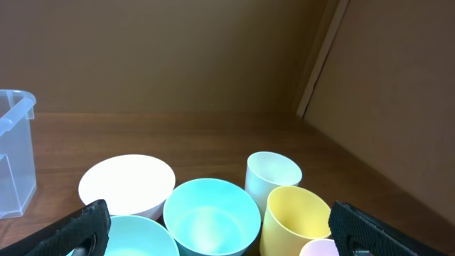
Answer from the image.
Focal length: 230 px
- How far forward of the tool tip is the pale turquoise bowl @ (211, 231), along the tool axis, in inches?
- 6.0 inches or so.
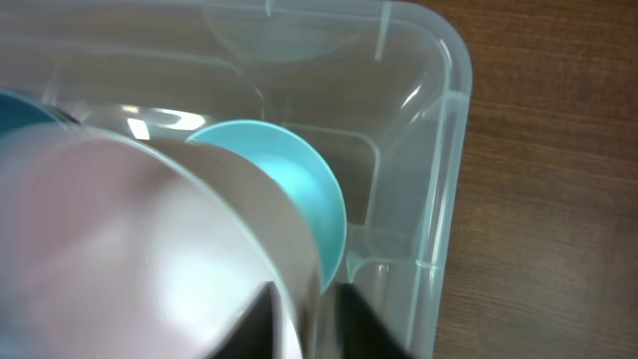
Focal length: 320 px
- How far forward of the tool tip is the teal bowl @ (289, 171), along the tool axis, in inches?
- 3.7 inches or so.
